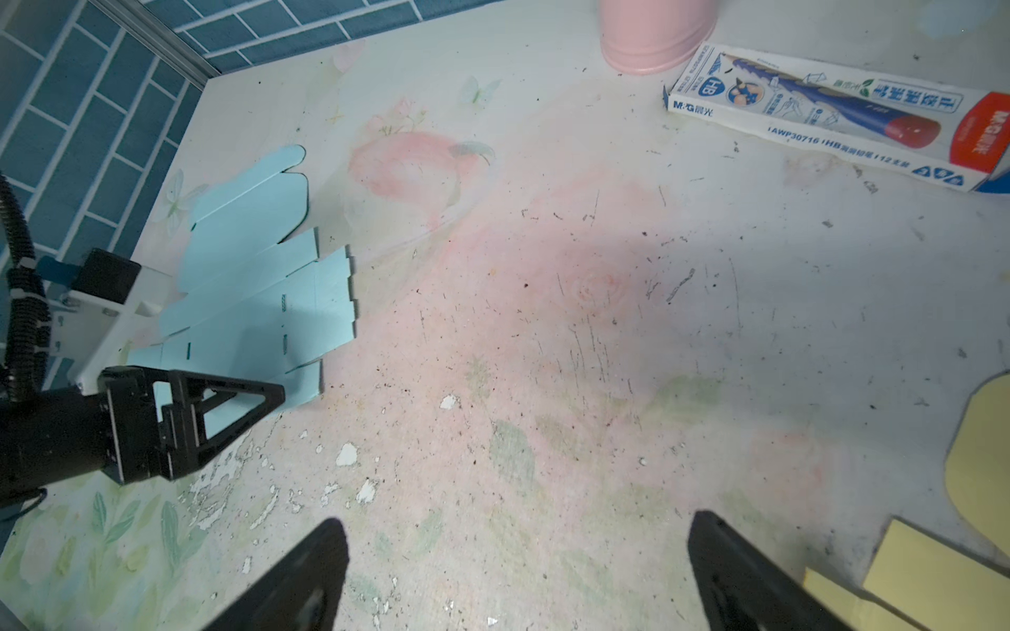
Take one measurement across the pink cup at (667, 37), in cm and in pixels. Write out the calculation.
Actual span ≈ 8.1 cm
Edge pixels: (601, 37), (707, 37)
Span in pixels = 707 − 601 = 106 px
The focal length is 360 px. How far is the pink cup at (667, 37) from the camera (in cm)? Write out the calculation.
Distance = focal length × actual span ÷ span in pixels = 360 × 8.1 ÷ 106 = 27.5 cm
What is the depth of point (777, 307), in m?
0.22
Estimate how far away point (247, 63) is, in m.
0.59
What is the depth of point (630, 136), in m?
0.29
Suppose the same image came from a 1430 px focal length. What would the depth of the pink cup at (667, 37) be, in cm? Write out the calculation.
Distance = focal length × actual span ÷ span in pixels = 1430 × 8.1 ÷ 106 = 109.3 cm
